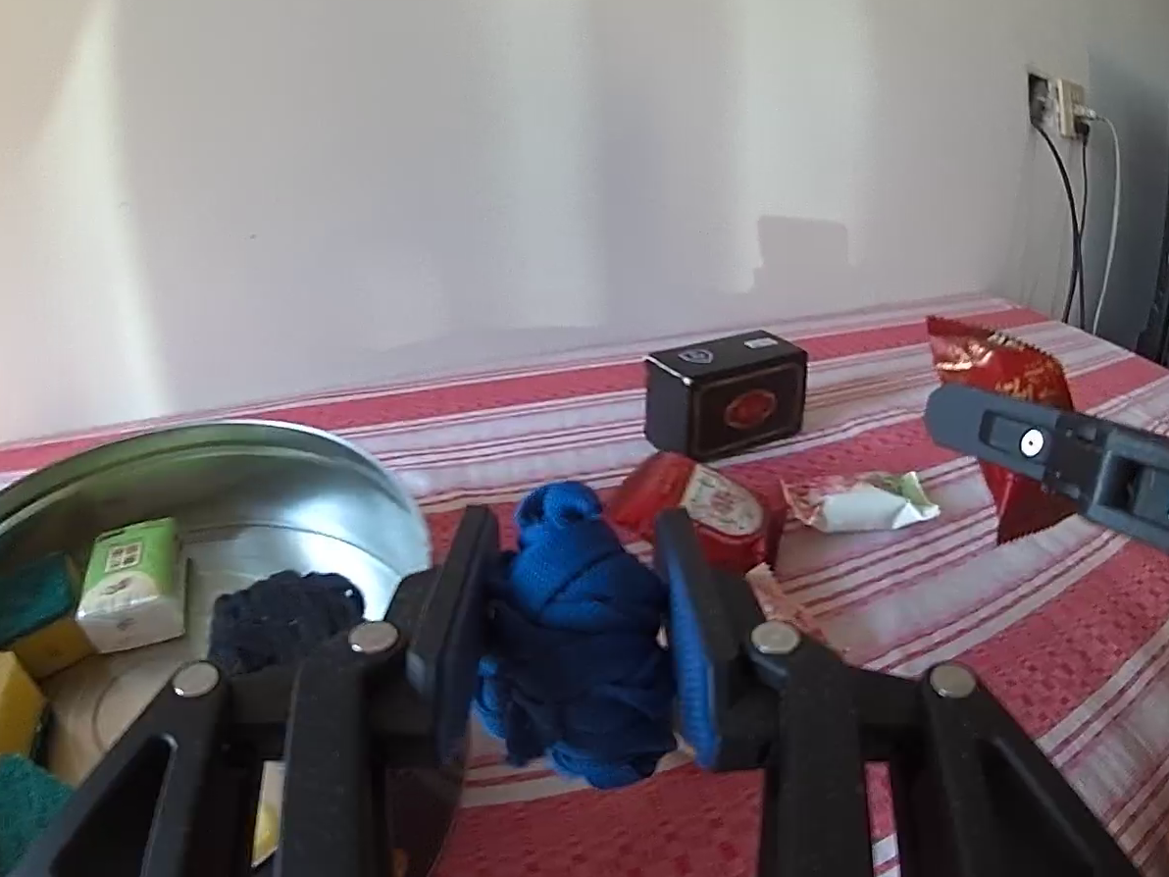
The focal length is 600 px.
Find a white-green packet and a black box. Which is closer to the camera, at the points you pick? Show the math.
White-green packet: pixel (872, 508), depth ~ 26.5 cm
Black box: pixel (725, 405), depth ~ 33.8 cm
Comparison: 26.5 < 33.8
Closer: white-green packet
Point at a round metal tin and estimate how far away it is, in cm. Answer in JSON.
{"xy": [386, 489], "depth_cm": 23.3}
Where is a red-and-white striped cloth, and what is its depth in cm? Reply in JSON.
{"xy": [1034, 645], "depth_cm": 18.1}
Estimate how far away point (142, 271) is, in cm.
40.9
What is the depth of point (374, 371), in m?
0.50
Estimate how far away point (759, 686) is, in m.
0.07
